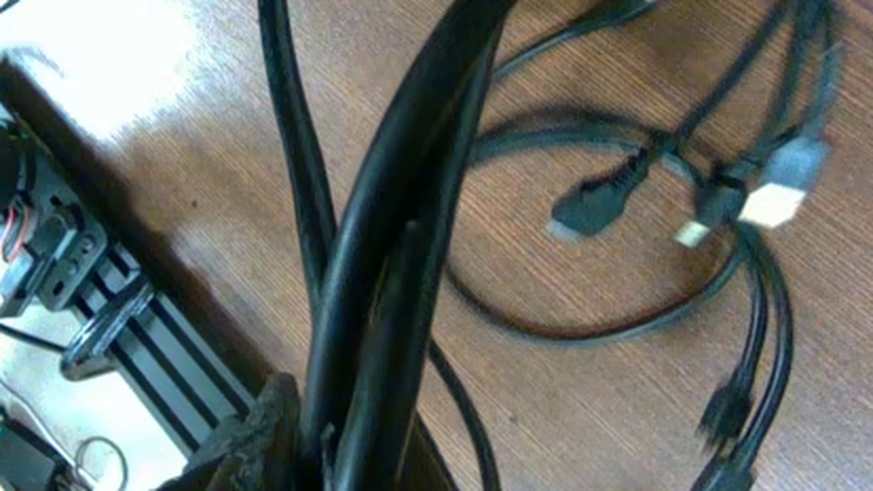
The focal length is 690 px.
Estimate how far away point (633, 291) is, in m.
0.324
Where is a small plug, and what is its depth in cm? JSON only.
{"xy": [723, 417], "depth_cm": 30.5}
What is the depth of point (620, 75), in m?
0.332
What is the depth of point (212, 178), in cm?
42.2
